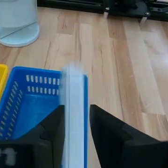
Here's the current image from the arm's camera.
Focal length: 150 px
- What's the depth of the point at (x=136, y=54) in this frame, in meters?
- 0.375 m
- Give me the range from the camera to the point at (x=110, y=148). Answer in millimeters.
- 74 mm
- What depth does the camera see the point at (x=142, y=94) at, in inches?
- 12.2 in
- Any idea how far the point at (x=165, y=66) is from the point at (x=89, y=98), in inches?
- 7.9 in
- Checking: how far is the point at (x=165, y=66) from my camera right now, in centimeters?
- 36.6 cm
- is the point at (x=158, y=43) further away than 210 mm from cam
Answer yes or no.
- Yes
